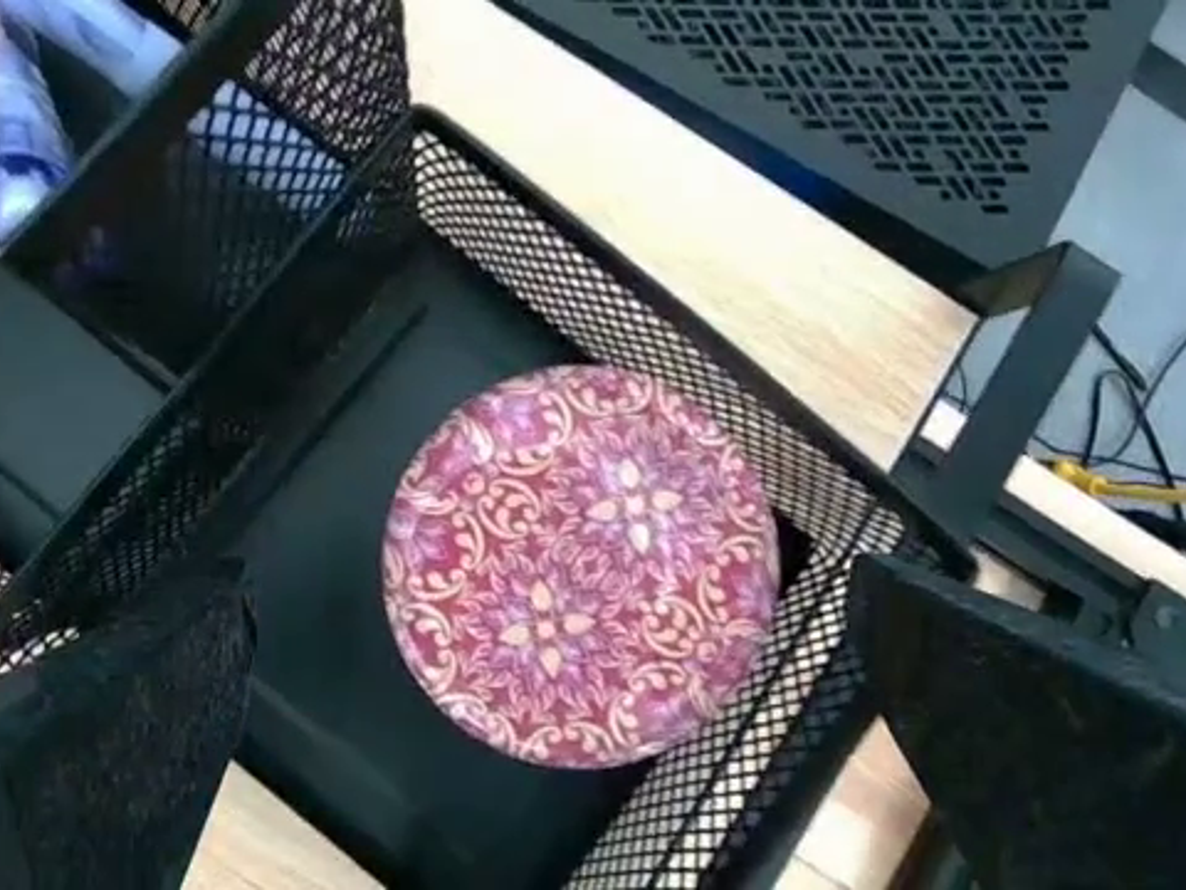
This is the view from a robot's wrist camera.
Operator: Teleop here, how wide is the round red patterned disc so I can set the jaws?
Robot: 62 mm.
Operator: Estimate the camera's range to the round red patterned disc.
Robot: 122 mm.
